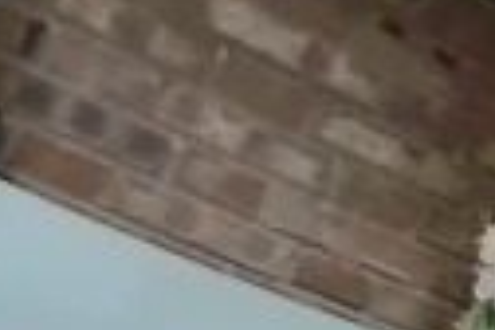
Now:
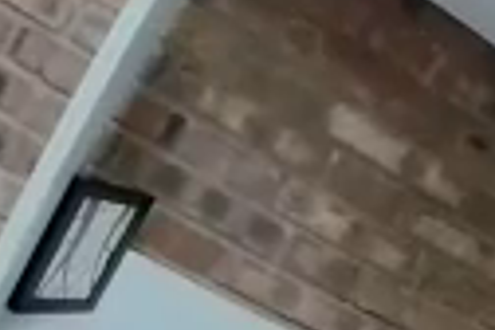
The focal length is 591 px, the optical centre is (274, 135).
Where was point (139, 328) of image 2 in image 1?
[15, 263]
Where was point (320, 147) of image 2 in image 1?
[203, 44]
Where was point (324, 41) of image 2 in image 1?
out of view
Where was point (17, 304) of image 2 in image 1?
out of view
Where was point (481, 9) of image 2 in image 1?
out of view
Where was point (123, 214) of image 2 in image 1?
out of view
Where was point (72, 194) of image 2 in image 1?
out of view
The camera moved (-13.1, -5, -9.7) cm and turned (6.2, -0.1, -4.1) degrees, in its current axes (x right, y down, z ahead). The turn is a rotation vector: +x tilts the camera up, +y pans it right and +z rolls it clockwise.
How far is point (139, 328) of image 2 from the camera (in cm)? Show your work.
Same point in image 1: (15, 263)
Lens distortion: too large to triangulate
Estimated depth ≈ 65.8 cm
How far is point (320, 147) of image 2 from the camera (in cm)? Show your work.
Same point in image 1: (203, 44)
Lens distortion: small
Without the rotation = (203, 44) rotated by (-6.2, 0.1, 4.1) degrees = (209, 104)
Parallax in x = 209 - 320 = -111 px
Pixels from centre = 209 - 274 = -65 px
Depth = (focal length * move right - pixels from centre * move ahead) / parallax = (591 * (-13.1) - (-65) * (-9.7)) / (-111) = (-7742.1 - 630.5) / (-111) = -8372.6 / (-111) = 75.4 cm
